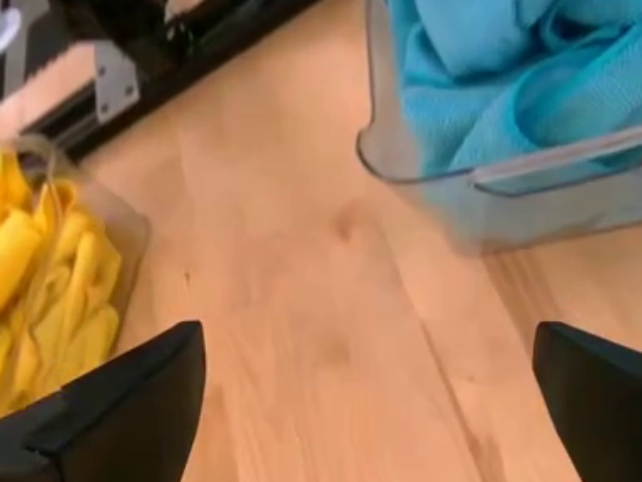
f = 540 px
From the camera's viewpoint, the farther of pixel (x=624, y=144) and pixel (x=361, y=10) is pixel (x=361, y=10).
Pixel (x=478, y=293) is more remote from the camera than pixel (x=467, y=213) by 4.3cm.
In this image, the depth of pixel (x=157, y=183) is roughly 47.4cm.
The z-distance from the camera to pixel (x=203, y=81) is 50.0cm.
